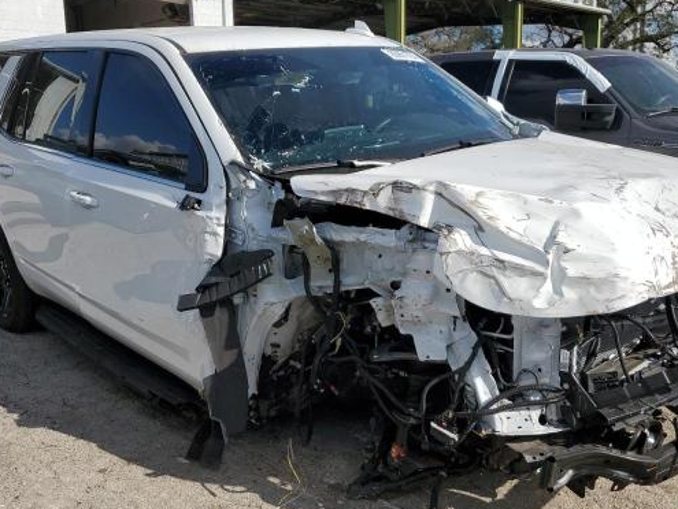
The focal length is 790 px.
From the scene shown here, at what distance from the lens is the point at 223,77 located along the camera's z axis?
12.0ft

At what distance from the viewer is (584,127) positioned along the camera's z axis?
19.0 feet

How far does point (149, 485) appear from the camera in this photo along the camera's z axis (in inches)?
137

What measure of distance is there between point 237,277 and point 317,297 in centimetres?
32

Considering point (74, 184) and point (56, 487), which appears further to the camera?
point (74, 184)

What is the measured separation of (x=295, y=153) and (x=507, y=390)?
1.43m

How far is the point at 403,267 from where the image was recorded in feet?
9.33

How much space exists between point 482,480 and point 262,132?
71.1 inches

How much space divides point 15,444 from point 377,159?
226 cm

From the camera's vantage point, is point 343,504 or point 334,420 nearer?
point 343,504

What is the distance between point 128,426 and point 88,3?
20213mm

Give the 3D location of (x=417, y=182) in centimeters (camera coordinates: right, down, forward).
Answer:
(27, -25, 273)

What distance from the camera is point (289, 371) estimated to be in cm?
344

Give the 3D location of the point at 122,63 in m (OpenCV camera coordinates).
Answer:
(-1.09, -0.96, 4.04)

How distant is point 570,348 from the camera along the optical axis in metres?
2.71

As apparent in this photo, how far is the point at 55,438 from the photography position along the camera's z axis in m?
3.97

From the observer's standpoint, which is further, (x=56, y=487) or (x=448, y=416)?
(x=56, y=487)

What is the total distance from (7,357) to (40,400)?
0.81m

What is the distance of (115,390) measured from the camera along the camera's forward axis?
4.55 metres

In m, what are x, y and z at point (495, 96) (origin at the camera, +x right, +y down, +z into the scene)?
(1.43, -1.44, 7.21)

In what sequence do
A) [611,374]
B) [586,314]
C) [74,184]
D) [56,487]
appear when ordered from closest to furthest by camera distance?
1. [586,314]
2. [611,374]
3. [56,487]
4. [74,184]

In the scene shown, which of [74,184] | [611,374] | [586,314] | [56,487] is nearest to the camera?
[586,314]

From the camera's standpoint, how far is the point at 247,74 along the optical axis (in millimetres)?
3726
